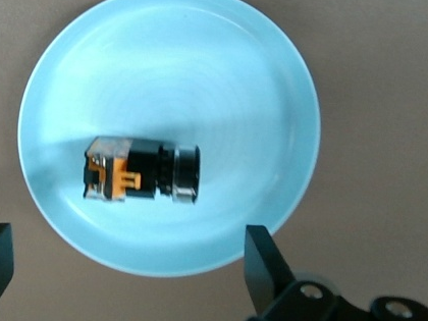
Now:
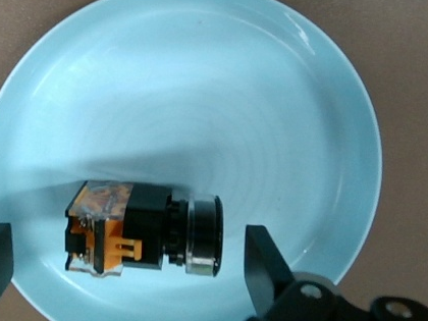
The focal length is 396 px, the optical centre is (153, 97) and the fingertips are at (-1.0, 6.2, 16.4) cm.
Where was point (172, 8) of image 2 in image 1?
[165, 5]
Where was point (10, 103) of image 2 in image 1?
[42, 76]
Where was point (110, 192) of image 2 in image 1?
[116, 143]
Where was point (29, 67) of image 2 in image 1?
[57, 48]
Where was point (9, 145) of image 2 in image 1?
[40, 107]
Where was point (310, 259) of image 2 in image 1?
[269, 199]
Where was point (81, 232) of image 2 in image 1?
[95, 169]
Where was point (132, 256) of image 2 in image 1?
[133, 186]
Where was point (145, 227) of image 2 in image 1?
[142, 166]
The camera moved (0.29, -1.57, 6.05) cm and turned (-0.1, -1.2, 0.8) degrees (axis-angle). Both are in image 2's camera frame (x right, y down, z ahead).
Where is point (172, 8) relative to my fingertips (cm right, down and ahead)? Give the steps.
Match in image 1: (165, 5)
Lens distortion: small
With the camera's turn undone = (165, 5) rotated by (0.1, 1.2, -0.8) degrees = (172, 4)
Parallax in y = 4 - 8 = -4 px, too small to triangulate
Depth ≈ 17.4 cm
Right of the camera = (x - centre x) · depth / focal length = (172 - 153) · 17.4 / 396 = 0.8 cm
Down from the camera = (y - centre y) · depth / focal length = (8 - 97) · 17.4 / 396 = -3.9 cm
From the fingertips = (right, down, depth) - fingertips = (0.8, -3.9, 17.4) - (-1.0, 6.2, 16.4) = (1.8, -10.1, 1.0) cm
Would the fingertips close on that exact spot? no
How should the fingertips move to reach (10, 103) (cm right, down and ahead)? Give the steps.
Match in image 1: (42, 76)
Lens distortion: small
With the camera's turn undone = (42, 76) rotated by (0.1, 1.2, -0.8) degrees = (51, 77)
Parallax in x = 51 - 10 = 41 px
Pixels from centre = 51 - 153 = -102 px
Depth = (focal length · move right - pixels from centre · move ahead) / parallax = (396 · 0.29 - (-102) · 6.05) / 41 = (114.84 - (-617.1)) / 41 = 731.94 / 41 = 17.9 cm
Right of the camera = (x - centre x) · depth / focal length = (10 - 153) · 17.9 / 396 = -6.5 cm
Down from the camera = (y - centre y) · depth / focal length = (103 - 97) · 17.9 / 396 = 0.3 cm
From the fingertips = (right, down, depth) - fingertips = (-6.5, 0.3, 17.9) - (-1.0, 6.2, 16.4) = (-5.5, -5.9, 1.5) cm
Would the fingertips close on that exact spot? no
